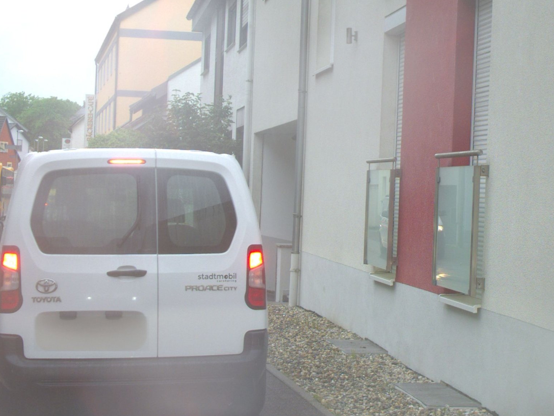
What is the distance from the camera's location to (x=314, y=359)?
11.5 meters

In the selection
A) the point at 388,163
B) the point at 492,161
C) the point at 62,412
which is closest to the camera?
the point at 62,412

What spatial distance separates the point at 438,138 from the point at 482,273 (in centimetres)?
200

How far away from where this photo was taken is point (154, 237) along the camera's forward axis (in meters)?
7.64

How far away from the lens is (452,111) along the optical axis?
394 inches

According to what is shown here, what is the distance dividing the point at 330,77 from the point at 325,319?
3.10 meters

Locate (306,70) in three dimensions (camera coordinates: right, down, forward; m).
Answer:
(0.43, -1.95, 17.65)

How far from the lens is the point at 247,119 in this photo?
25435 millimetres

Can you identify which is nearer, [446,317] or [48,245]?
[48,245]

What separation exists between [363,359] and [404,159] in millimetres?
2167

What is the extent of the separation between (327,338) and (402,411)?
404 centimetres

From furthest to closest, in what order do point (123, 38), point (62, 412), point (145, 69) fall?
1. point (123, 38)
2. point (145, 69)
3. point (62, 412)

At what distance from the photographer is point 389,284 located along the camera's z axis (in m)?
11.9

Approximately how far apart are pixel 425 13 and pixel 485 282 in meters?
3.12

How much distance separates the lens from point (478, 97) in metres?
9.75

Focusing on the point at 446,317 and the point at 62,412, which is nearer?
the point at 62,412

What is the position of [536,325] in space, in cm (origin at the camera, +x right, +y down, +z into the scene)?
(168, 76, 800)

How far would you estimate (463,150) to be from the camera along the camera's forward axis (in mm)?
9773

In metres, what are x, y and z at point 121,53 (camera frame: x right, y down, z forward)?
(-8.08, -7.96, 64.16)

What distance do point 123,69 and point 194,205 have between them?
55997 millimetres

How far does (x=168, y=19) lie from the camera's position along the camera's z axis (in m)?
56.9

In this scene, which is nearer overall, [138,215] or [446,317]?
[138,215]

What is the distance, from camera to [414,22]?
11.5 meters
